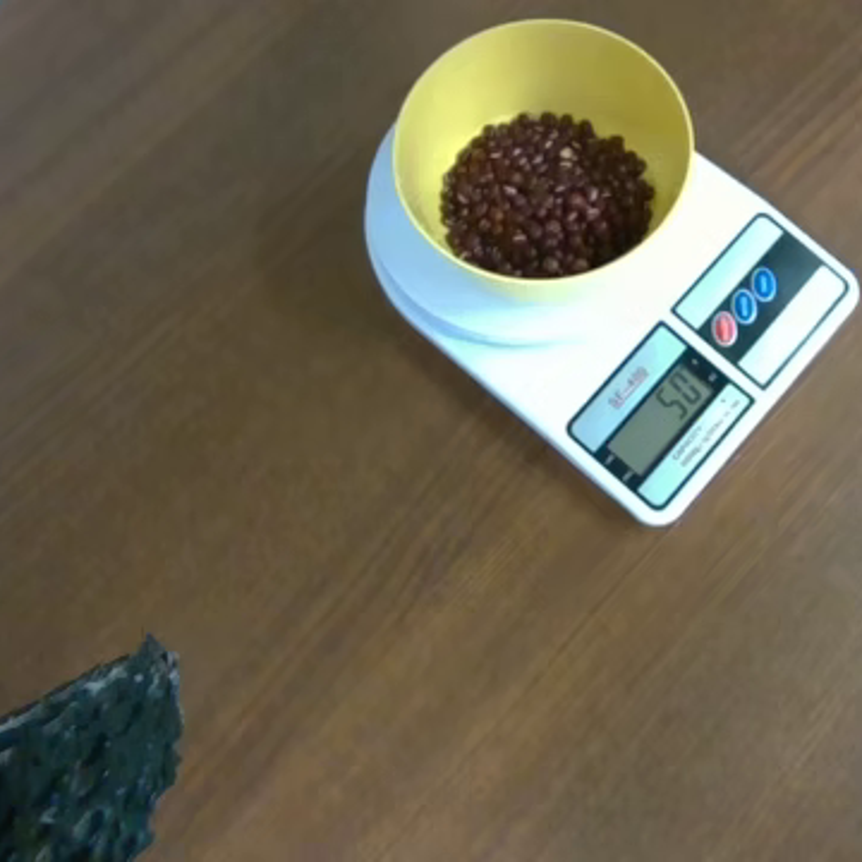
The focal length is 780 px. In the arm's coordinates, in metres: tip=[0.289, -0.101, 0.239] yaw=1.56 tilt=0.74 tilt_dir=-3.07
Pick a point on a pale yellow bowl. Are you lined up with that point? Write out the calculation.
Pale yellow bowl: pixel (535, 68)
Where the gripper would land if it went straight down: (588, 672)
Offset right in the image ≈ -0.021 m
Offset up in the image ≈ 0.253 m
Image right, in the arm's axes = (cos(yaw), sin(yaw)) = (cos(1.56), sin(1.56)) = (0.011, 1.000)
Image up, in the arm's axes = (-sin(yaw), cos(yaw)) = (-1.000, 0.011)
Move = offset right * image right + offset up * image up = -0.021 * (0.011, 1.000) + 0.253 * (-1.000, 0.011) = (-0.253, -0.018) m
Target = tip + move = (0.289, -0.101) + (-0.253, -0.018) = (0.036, -0.119) m
Length of the move = sqrt((-0.253)^2 + (-0.018)^2) = 0.254 m
Lined up (within 0.02 m)? 0.254 >= 0.02, so no
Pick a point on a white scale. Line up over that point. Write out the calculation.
White scale: pixel (640, 372)
Where the gripper would land if it went straight down: (588, 672)
Offset right in the image ≈ 0.025 m
Offset up in the image ≈ 0.129 m
Image right, in the arm's axes = (cos(yaw), sin(yaw)) = (cos(1.56), sin(1.56)) = (0.011, 1.000)
Image up, in the arm's axes = (-sin(yaw), cos(yaw)) = (-1.000, 0.011)
Move = offset right * image right + offset up * image up = 0.025 * (0.011, 1.000) + 0.129 * (-1.000, 0.011) = (-0.129, 0.026) m
Target = tip + move = (0.289, -0.101) + (-0.129, 0.026) = (0.160, -0.075) m
Length of the move = sqrt((-0.129)^2 + 0.026^2) = 0.132 m
Lined up before the move (within 0.02 m)? 0.132 >= 0.02, so no
